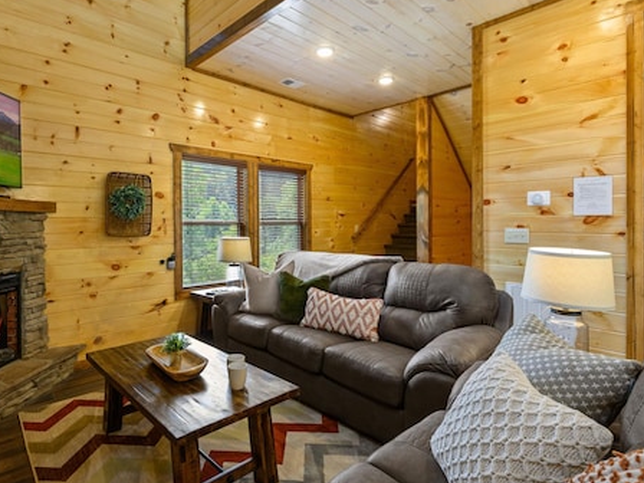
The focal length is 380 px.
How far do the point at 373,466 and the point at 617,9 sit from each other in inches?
120

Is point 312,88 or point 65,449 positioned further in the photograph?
point 312,88

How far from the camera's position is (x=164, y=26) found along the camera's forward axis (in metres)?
3.54

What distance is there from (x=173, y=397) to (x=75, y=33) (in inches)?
125

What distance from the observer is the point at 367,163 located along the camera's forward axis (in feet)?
19.4

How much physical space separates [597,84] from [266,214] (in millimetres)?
3247

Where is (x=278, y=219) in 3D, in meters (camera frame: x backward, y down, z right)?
(-4.77, -0.29, -0.59)

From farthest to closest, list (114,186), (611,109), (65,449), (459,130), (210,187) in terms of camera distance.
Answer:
1. (459,130)
2. (210,187)
3. (114,186)
4. (611,109)
5. (65,449)

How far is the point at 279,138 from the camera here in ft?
15.2

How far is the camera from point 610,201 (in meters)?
2.62

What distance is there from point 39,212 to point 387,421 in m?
2.89

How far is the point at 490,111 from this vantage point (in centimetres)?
309

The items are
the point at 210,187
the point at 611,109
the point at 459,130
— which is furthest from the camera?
the point at 459,130

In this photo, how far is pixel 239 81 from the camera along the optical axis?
414cm

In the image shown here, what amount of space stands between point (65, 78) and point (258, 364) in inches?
113

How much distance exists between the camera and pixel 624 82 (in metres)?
2.56

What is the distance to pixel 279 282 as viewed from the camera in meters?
3.10

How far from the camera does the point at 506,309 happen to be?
252 centimetres

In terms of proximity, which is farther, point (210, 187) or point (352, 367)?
point (210, 187)

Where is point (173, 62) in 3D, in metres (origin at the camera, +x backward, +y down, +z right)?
(-3.63, -1.81, -1.52)

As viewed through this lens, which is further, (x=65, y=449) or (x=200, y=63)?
(x=200, y=63)

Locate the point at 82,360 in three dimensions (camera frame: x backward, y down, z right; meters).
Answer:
(-3.08, 1.04, -2.11)

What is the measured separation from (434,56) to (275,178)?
7.15 ft
